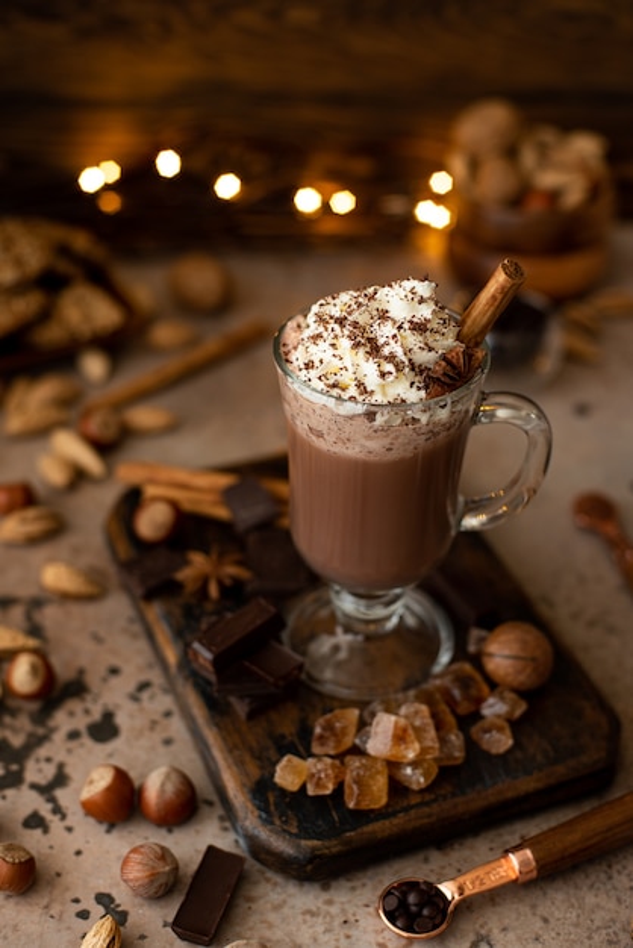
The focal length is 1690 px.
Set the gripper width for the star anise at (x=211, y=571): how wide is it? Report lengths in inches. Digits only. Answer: 1.1
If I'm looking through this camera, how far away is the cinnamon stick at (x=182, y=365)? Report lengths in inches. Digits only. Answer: 31.5
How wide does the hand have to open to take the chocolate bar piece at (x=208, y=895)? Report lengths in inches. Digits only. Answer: 0.6
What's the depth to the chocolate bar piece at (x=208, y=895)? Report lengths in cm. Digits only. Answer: 56.0
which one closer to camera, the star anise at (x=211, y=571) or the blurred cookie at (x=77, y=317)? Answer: star anise
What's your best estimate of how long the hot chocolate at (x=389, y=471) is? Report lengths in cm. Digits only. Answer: 14.5
